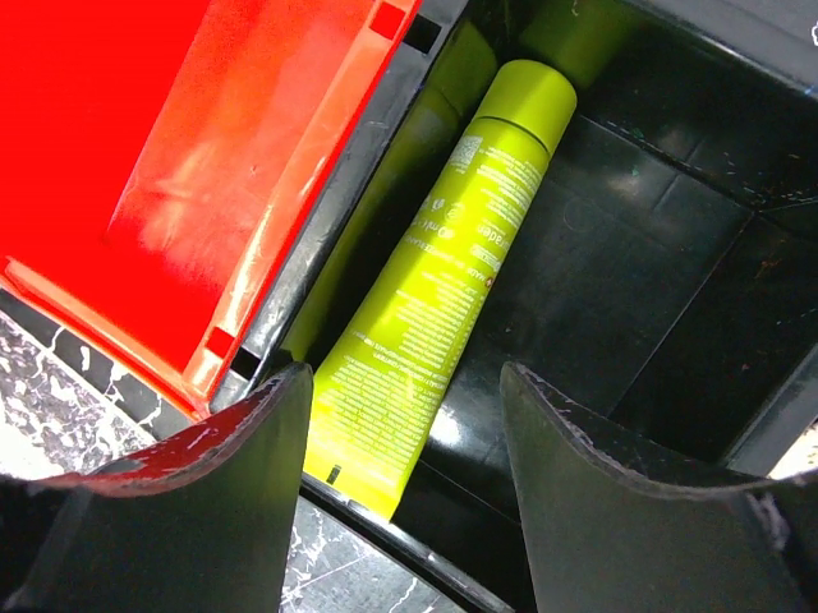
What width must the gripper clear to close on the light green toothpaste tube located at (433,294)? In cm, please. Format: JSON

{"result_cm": 3.3}

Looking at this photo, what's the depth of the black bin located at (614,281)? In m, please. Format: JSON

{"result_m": 0.180}

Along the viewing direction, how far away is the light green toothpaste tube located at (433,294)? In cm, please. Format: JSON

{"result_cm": 15.3}

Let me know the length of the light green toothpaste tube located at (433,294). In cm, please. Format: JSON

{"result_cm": 14.8}

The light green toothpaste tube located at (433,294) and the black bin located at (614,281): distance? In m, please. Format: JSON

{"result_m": 0.071}

